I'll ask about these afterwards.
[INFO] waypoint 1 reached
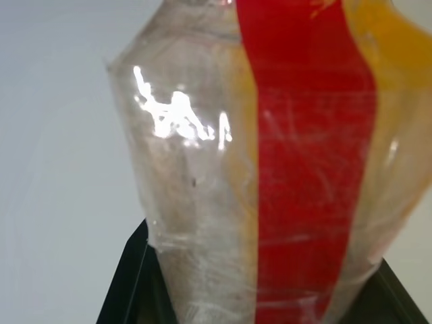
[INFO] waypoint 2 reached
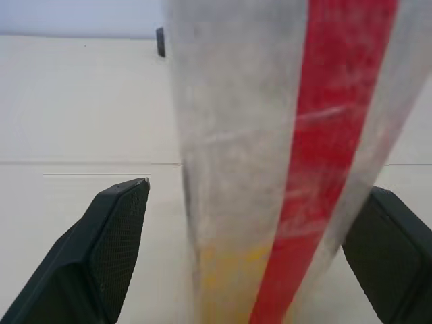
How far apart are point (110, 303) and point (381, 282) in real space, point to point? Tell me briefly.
Straight-line distance, point (110, 303) to point (381, 282): 7cm.

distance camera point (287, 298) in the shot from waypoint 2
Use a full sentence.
From the lens, point (287, 298) in the shot from waypoint 2 is about 8cm away.

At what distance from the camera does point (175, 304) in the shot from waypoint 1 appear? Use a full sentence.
In camera coordinates, point (175, 304) in the shot from waypoint 1 has a depth of 7cm.

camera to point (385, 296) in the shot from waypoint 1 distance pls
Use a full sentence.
Point (385, 296) in the shot from waypoint 1 sits 6cm from the camera.

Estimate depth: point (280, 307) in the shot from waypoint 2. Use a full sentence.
From the lens, point (280, 307) in the shot from waypoint 2 is about 8cm away.

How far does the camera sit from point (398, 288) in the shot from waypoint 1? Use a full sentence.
Point (398, 288) in the shot from waypoint 1 has a depth from the camera of 6cm.

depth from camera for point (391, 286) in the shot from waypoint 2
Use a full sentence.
From where the picture was taken, point (391, 286) in the shot from waypoint 2 is about 7cm away.

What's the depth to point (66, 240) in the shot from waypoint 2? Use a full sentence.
Point (66, 240) in the shot from waypoint 2 lies at roughly 6cm from the camera.

